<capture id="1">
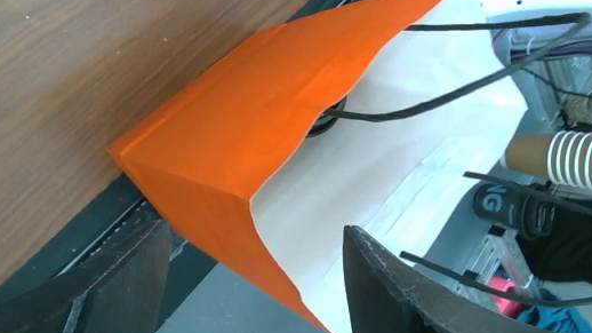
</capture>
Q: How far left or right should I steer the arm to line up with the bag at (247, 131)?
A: For the bag at (247, 131): 0.6 cm left.
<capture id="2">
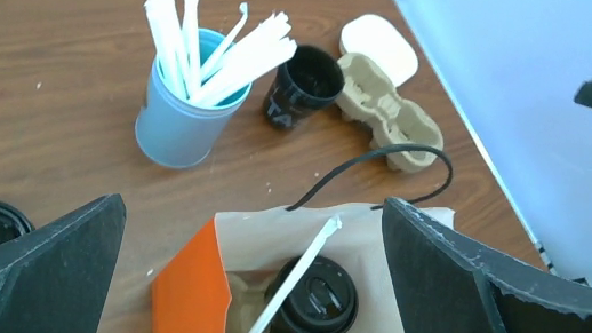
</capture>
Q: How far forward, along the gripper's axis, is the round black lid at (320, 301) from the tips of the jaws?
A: Close to 9.0 cm.
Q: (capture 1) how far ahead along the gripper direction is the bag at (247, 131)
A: About 7.7 cm, forward only.
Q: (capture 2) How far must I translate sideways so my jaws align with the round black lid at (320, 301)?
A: 5.3 cm right, more or less.
